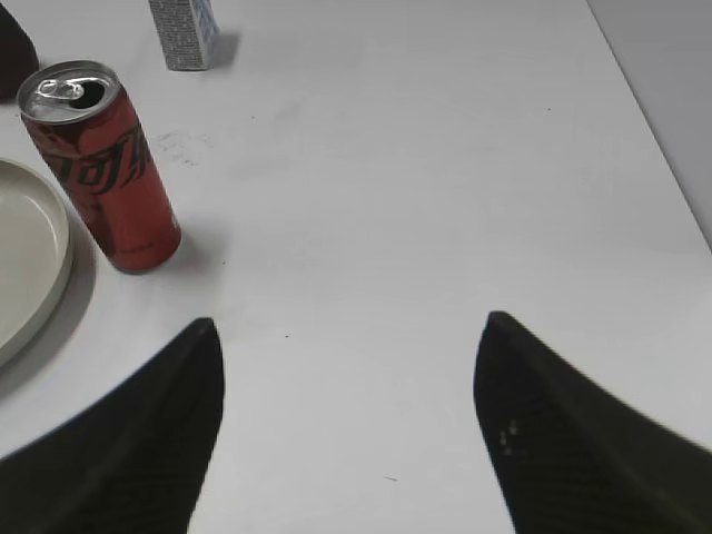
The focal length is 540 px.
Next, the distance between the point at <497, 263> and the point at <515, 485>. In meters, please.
They're about 0.297 m apart.

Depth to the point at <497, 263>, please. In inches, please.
Approximately 15.3 in.

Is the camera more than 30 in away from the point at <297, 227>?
no

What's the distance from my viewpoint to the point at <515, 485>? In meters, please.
Looks like 0.102 m.

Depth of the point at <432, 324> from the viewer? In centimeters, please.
The camera is 36.4 cm from the point at <432, 324>.

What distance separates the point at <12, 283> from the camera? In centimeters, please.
That's 39.4 cm.

